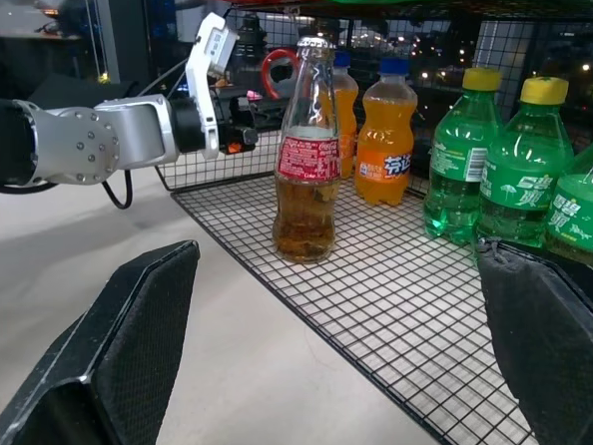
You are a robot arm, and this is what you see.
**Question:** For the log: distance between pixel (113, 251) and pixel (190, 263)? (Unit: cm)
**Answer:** 28.5 cm.

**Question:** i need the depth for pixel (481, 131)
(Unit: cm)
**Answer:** 34.2 cm.

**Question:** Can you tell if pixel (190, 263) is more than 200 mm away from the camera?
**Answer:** No.

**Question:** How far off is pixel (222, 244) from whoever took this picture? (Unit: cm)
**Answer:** 36.7 cm.

